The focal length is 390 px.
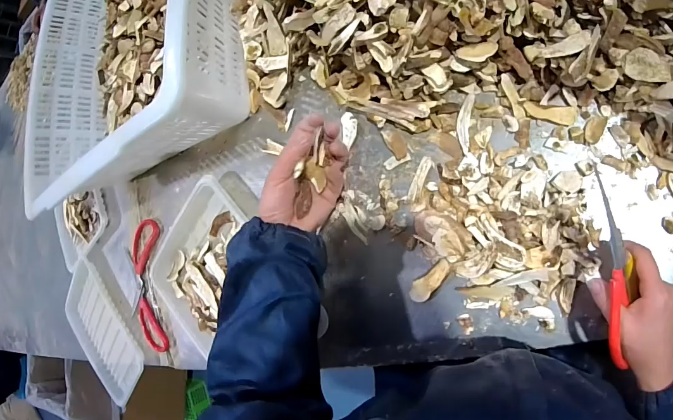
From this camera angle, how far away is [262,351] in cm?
34.8

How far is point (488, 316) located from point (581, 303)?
10.3cm

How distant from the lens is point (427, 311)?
0.409 m

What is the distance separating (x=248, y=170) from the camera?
20.10 inches

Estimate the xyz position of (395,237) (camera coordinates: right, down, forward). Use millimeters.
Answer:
(64, 30, 418)

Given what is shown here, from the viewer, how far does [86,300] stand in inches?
27.76

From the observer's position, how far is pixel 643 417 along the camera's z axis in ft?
0.771

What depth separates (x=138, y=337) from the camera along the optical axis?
24.03 inches

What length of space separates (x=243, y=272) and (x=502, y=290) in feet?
0.858

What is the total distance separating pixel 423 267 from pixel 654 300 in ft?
0.787

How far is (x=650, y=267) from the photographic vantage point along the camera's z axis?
25.0 cm

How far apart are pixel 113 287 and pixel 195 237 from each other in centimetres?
26.1

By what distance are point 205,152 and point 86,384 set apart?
1082 millimetres

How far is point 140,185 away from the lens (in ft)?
2.016

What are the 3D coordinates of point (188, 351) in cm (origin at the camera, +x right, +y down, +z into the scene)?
(-23.7, 21.0, 54.9)

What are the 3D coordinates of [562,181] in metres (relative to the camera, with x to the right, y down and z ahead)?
(0.221, -0.035, 0.342)

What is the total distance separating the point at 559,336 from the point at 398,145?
10.63 inches

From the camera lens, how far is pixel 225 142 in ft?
1.733
